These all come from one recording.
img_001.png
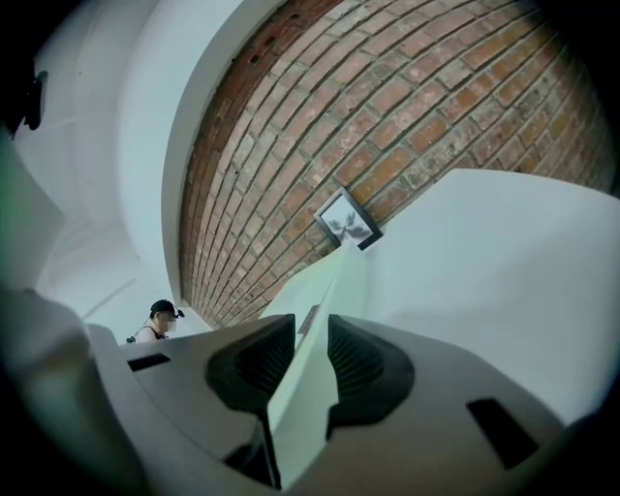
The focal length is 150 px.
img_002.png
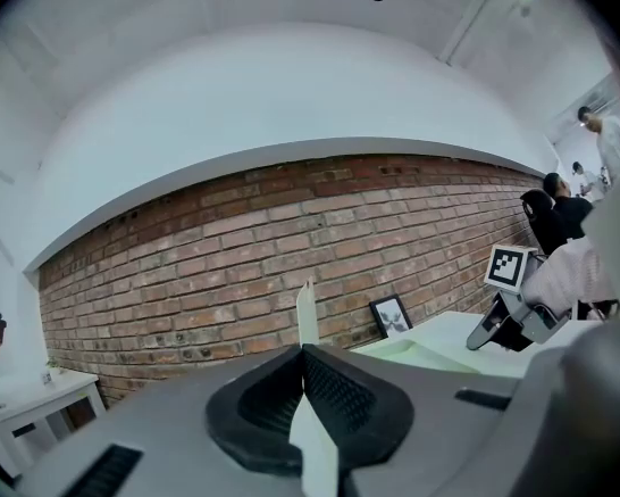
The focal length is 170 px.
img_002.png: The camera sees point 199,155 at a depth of 446 millimetres.
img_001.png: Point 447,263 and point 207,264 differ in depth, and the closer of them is point 447,263.
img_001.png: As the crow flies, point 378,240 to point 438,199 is 151 millimetres.
